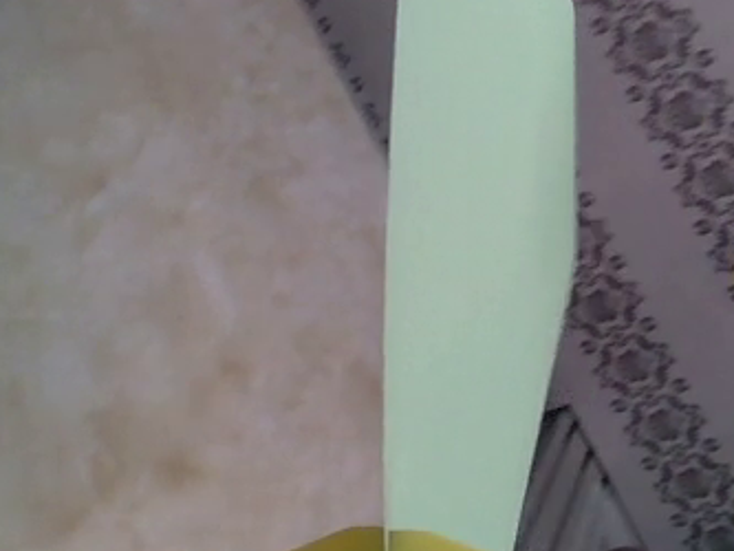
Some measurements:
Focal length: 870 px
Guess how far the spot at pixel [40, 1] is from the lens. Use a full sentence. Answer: The depth of the spot at pixel [40, 1] is 0.438 m.
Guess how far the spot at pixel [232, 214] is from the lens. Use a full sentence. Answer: The depth of the spot at pixel [232, 214] is 0.499 m.
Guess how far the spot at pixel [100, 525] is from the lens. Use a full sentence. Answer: The depth of the spot at pixel [100, 525] is 0.351 m.
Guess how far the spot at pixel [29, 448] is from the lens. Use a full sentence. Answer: The depth of the spot at pixel [29, 448] is 0.339 m.
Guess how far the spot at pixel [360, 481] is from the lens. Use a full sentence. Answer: The depth of the spot at pixel [360, 481] is 0.498 m.
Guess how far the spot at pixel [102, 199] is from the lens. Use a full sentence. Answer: The depth of the spot at pixel [102, 199] is 0.422 m.
